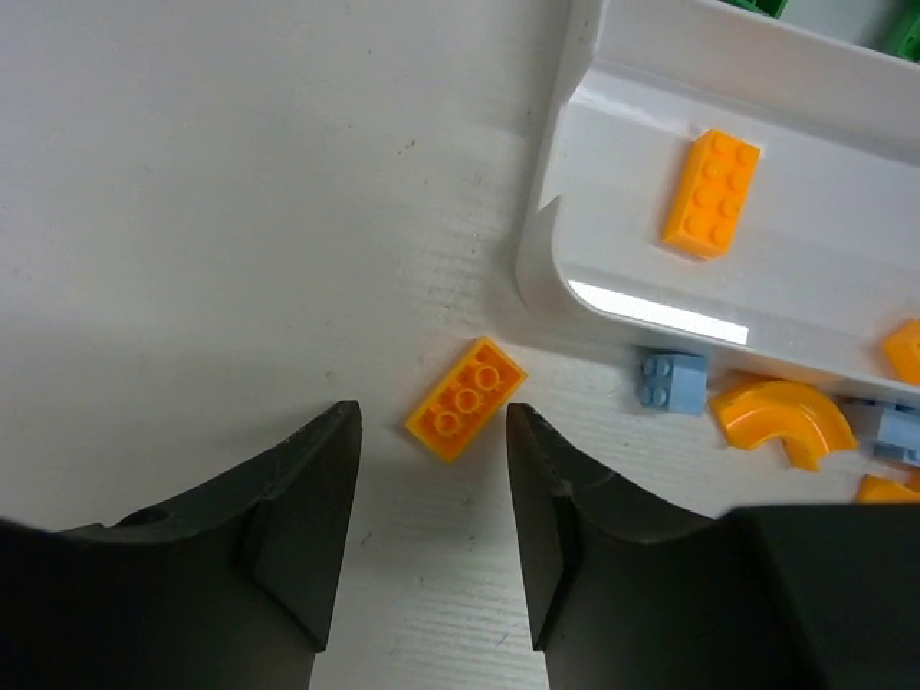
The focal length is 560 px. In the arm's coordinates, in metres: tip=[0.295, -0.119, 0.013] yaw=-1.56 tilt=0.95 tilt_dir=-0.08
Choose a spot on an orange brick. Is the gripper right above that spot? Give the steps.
Orange brick: pixel (462, 398)
Spot straight below the gripper: (440, 414)
Offset right in the image ≈ 0.006 m
Offset up in the image ≈ 0.004 m
Image right, in the arm's axes = (cos(yaw), sin(yaw)) = (cos(-1.56), sin(-1.56)) = (0.011, -1.000)
Image up, in the arm's axes = (-sin(yaw), cos(yaw)) = (1.000, 0.011)
Move = offset right × image right + offset up × image up = 0.006 × (0.011, -1.000) + 0.004 × (1.000, 0.011) = (0.004, -0.006) m
New position = tip + move = (0.295, -0.119) + (0.004, -0.006) = (0.299, -0.125) m
Length of the move = √(0.004² + (-0.006)²) = 0.007 m
Lined up (within 0.02 m)? 0.007 < 0.02, so yes
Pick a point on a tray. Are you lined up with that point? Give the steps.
Tray: pixel (574, 174)
Spot straight below the gripper: (440, 414)
Offset right in the image ≈ 0.039 m
Offset up in the image ≈ 0.068 m
Image right, in the arm's axes = (cos(yaw), sin(yaw)) = (cos(-1.56), sin(-1.56)) = (0.011, -1.000)
Image up, in the arm's axes = (-sin(yaw), cos(yaw)) = (1.000, 0.011)
Move = offset right × image right + offset up × image up = 0.039 × (0.011, -1.000) + 0.068 × (1.000, 0.011) = (0.068, -0.038) m
New position = tip + move = (0.295, -0.119) + (0.068, -0.038) = (0.363, -0.157) m
Length of the move = √(0.068² + (-0.038)²) = 0.078 m
Lined up (within 0.02 m)? 0.078 ≥ 0.02, so no
